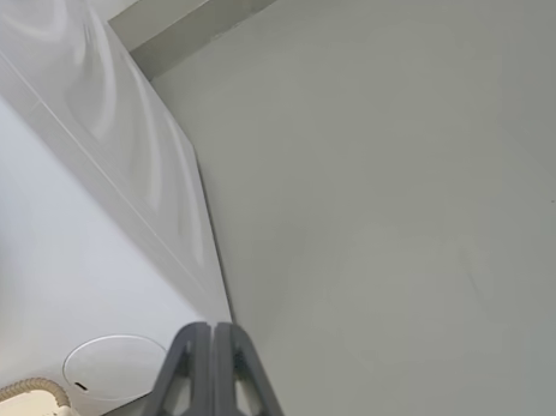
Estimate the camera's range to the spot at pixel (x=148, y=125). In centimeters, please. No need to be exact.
65cm
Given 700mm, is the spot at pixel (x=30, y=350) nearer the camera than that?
Yes
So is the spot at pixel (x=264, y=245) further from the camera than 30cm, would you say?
Yes
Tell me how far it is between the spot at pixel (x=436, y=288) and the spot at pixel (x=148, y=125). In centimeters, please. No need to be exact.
35cm
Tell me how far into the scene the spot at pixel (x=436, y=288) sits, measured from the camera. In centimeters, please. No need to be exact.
53cm
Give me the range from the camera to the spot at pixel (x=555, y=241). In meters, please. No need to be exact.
0.51m
